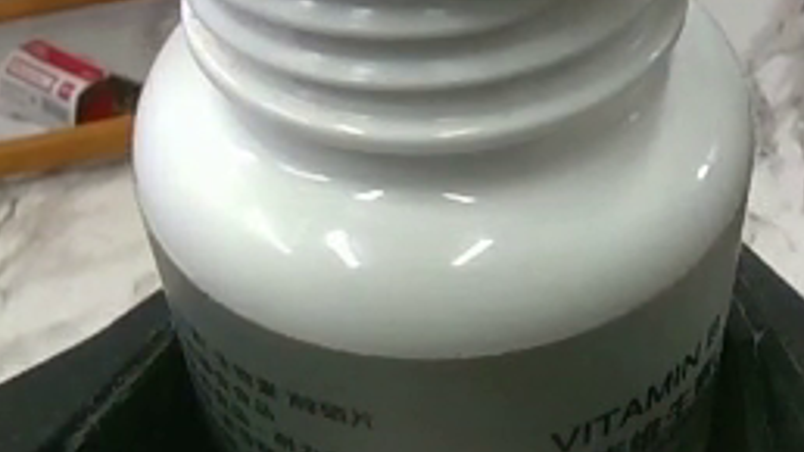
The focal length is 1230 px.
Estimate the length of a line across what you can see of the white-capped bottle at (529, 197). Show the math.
Physical size ≈ 4.5 cm
Endpoints: (141, 193), (742, 200)
Size in the image = √((742 − 141)² + (200 − 193)²) = 601 px
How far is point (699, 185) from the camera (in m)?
0.089
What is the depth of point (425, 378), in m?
0.085
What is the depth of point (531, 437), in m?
0.092
